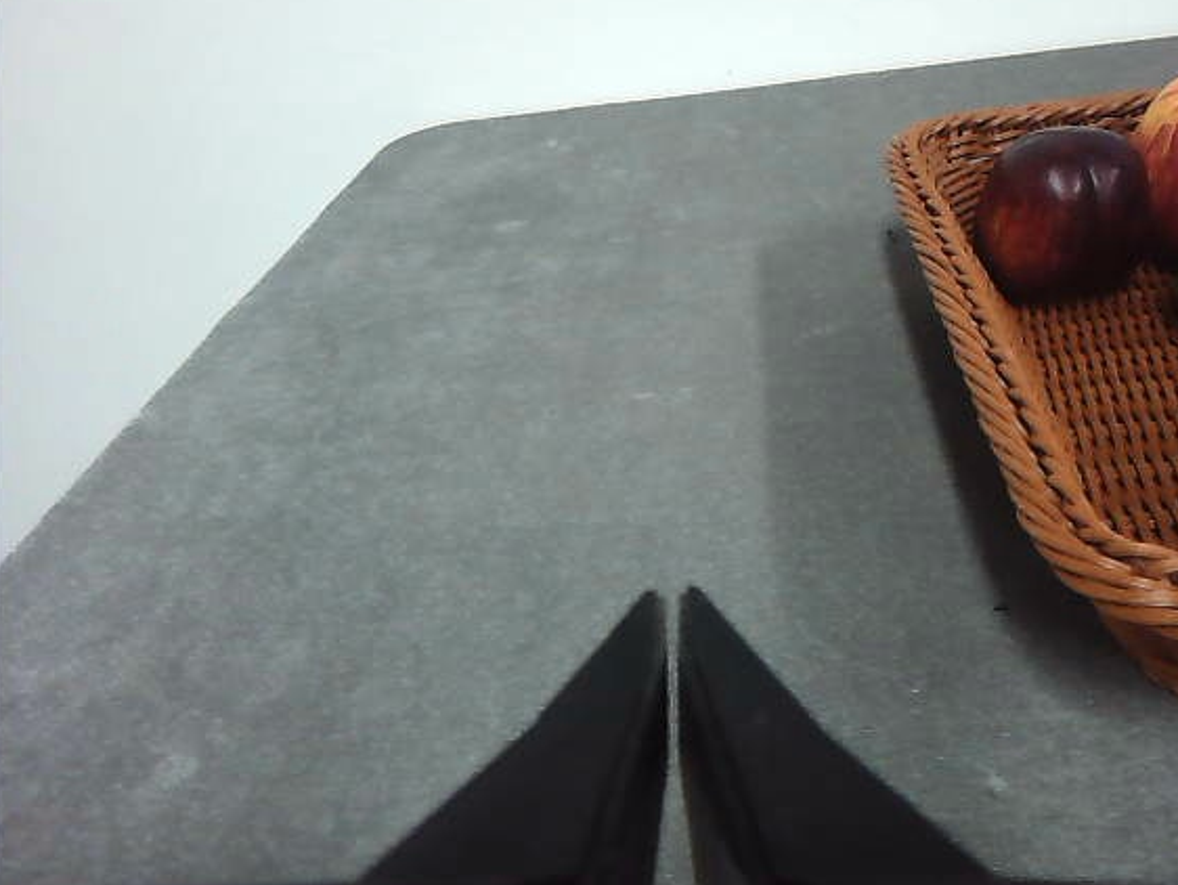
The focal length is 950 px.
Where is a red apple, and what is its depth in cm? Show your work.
Pixel: (1061, 214)
Edges: (1054, 129), (1067, 290)
Size in the image = sqrt((1067 - 1054)**2 + (290 - 129)**2) = 162 px
Real size ~ 6.0 cm
Depth = focal length * real size / size in the image = 950 * 6.0 / 162 = 35.2 cm
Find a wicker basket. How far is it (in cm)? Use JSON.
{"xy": [1116, 414], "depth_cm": 31.1}
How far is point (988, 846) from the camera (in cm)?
21.0
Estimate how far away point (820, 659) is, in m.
0.26
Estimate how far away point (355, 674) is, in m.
0.28
